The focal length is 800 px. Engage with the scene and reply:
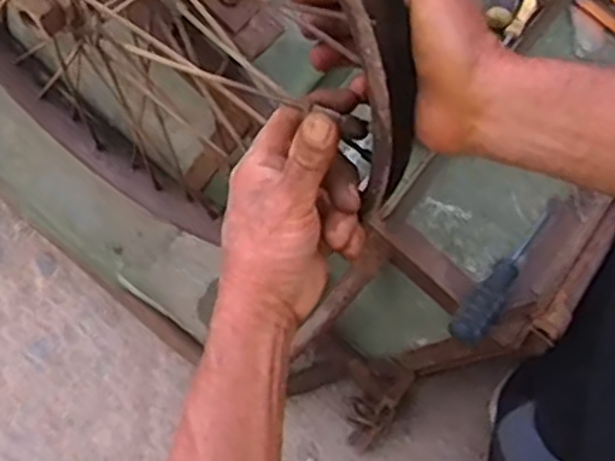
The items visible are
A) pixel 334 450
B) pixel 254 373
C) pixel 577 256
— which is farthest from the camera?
pixel 334 450

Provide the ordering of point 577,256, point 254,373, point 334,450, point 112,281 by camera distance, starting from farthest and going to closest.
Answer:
point 334,450 > point 112,281 > point 577,256 > point 254,373

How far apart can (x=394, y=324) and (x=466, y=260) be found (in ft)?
0.413

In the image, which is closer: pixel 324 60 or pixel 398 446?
pixel 324 60

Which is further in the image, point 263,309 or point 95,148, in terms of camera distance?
point 95,148

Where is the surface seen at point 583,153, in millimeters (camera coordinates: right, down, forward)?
(143, -40, 424)

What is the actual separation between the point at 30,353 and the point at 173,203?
0.305 metres

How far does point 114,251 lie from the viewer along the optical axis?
33.84 inches

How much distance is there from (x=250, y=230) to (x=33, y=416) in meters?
0.549

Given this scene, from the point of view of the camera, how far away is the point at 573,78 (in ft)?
1.353

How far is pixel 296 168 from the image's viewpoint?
0.464 m

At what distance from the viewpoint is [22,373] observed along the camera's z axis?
91.0cm

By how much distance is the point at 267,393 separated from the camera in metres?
0.458

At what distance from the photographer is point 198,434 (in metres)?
0.441

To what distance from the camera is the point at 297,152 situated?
1.519ft

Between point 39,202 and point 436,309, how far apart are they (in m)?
0.431

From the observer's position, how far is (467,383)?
40.12 inches

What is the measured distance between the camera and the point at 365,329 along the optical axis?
0.876m

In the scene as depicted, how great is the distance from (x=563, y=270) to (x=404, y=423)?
1.028 feet

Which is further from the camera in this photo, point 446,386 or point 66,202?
point 446,386

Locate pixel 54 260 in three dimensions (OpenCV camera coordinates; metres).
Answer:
(-0.309, 0.037, 0.971)

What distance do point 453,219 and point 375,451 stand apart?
337mm

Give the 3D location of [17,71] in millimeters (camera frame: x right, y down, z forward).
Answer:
(-284, -156, 770)
